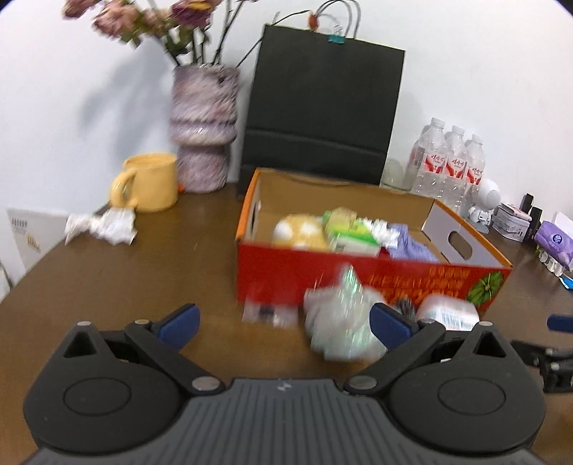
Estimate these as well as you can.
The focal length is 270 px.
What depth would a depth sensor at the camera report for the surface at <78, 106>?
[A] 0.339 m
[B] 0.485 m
[B] 0.485 m
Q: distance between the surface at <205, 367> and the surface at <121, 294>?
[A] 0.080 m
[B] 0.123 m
[B] 0.123 m
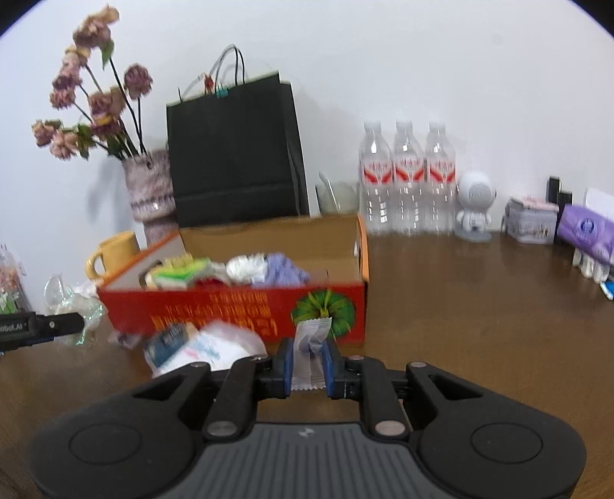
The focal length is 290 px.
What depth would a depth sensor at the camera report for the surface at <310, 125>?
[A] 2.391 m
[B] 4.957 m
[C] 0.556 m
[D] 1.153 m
[C] 0.556 m
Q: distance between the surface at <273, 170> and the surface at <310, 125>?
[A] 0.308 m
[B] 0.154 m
[B] 0.154 m
